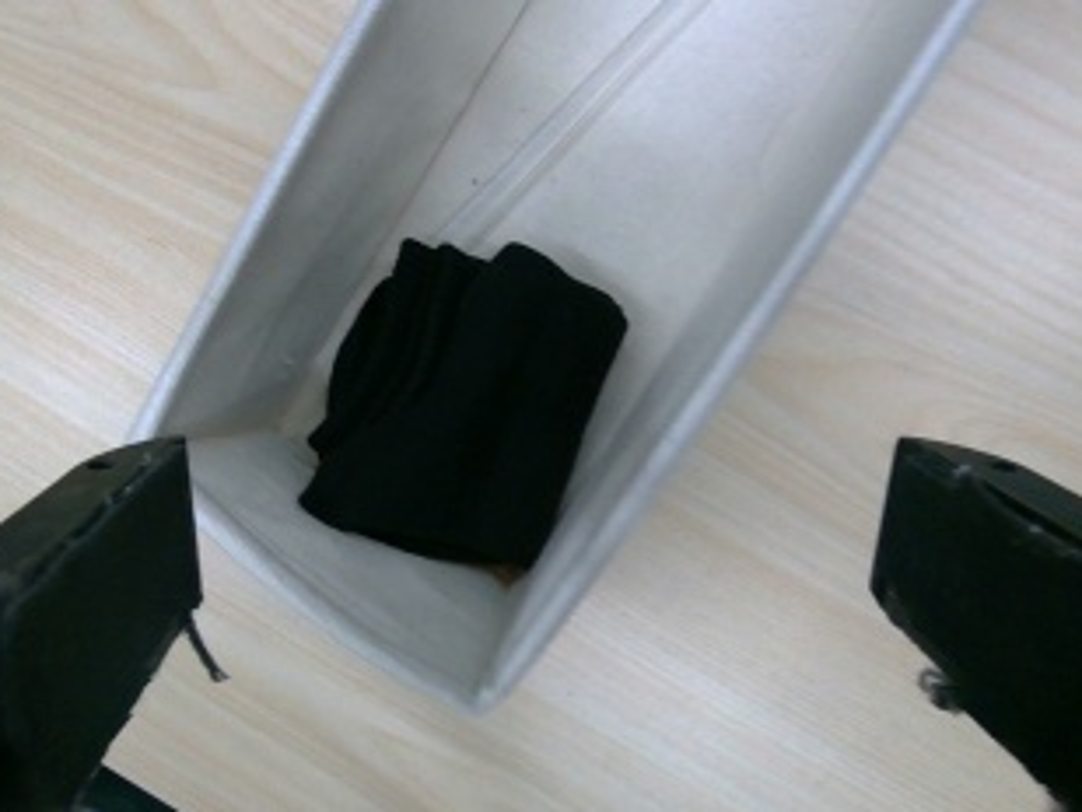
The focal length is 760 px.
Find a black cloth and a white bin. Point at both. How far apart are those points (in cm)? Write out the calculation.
Black cloth: at (481, 341), depth ≈ 24.0 cm
White bin: at (646, 134), depth ≈ 24.2 cm
Offset in the image plane ≈ 8.4 cm
Depth offset = 24.2 - 24.0 = 0.2 cm
Total distance = √(offset in the image plane² + depth offset²) = √(8.4² + 0.2²) = 8.4 cm
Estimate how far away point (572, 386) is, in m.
0.242
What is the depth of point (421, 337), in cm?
24.4
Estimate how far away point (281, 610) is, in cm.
27.1
